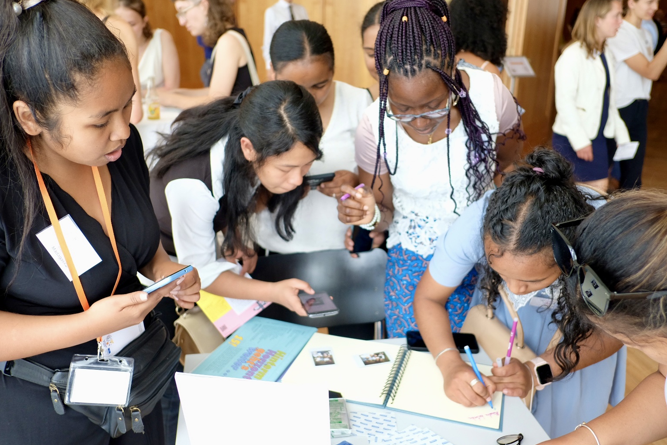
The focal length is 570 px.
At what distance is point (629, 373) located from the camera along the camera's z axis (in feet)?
8.72

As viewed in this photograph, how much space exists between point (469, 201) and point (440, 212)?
0.09 metres

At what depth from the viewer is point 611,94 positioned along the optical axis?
3.48m

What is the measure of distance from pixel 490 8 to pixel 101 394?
2.51 metres

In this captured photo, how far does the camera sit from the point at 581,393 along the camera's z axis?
1.59 m

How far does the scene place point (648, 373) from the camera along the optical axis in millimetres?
2663

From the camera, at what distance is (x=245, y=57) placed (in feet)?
10.6

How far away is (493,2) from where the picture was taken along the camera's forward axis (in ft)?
9.17

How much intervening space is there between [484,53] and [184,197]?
178 cm

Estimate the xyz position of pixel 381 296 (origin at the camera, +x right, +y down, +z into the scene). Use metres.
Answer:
(0.17, 0.27, 2.02)

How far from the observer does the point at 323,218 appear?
2.06 meters

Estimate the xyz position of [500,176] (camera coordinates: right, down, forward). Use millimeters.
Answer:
(549, -151, 1847)

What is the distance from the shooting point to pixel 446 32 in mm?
1575

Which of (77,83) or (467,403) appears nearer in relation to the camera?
(77,83)

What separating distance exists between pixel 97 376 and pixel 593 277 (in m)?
0.89

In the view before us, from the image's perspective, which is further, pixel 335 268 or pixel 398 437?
pixel 335 268

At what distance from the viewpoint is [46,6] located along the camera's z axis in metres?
0.95

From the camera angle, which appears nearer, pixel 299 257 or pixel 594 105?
pixel 299 257

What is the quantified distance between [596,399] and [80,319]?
54.3 inches

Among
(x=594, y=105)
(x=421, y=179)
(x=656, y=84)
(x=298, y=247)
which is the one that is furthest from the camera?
(x=656, y=84)

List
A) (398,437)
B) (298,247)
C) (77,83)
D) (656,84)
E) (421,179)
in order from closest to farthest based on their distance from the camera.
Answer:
(77,83)
(398,437)
(421,179)
(298,247)
(656,84)

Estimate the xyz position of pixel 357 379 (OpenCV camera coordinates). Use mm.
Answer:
(61, 390, 1409)

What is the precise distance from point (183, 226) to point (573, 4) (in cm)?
1278
